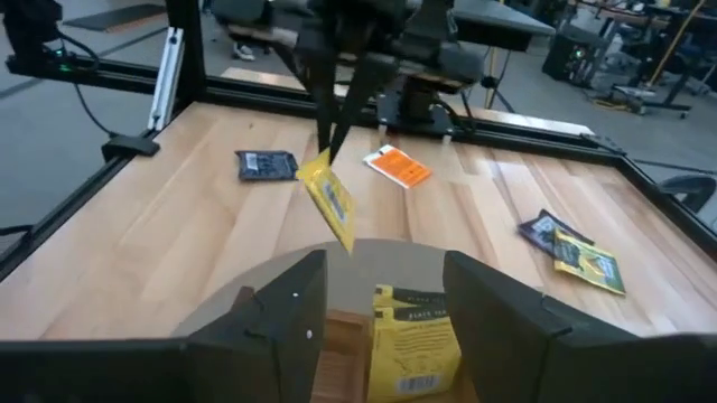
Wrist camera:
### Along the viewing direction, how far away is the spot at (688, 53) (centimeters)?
about 377.1 cm

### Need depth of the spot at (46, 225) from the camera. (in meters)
about 0.328 m

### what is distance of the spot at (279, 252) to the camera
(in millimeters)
about 346 mm

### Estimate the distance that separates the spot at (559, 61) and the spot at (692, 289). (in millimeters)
about 4691 mm

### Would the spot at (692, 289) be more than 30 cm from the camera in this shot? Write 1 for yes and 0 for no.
1

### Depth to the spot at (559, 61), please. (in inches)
about 166.7 in

